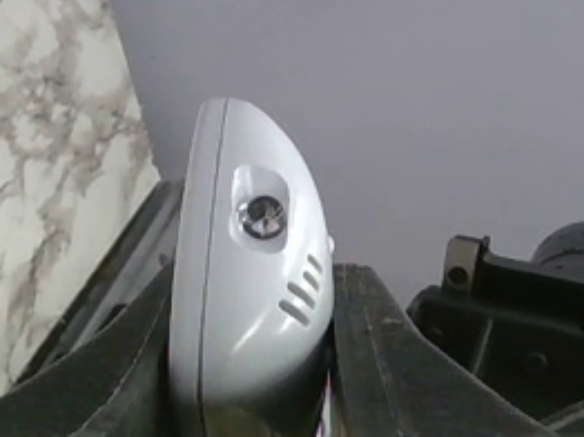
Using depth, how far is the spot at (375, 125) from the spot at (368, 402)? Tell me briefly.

Roughly 0.702m.

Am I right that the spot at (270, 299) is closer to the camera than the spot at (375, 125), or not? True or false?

true

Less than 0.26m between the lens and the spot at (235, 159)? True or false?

true

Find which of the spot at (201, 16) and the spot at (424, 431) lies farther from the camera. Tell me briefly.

The spot at (201, 16) sits farther back.

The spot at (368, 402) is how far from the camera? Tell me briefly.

The spot at (368, 402) sits about 0.088m away.

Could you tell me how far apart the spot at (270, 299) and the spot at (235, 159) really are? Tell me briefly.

About 0.019m.

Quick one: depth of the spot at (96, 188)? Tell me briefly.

About 0.659m.

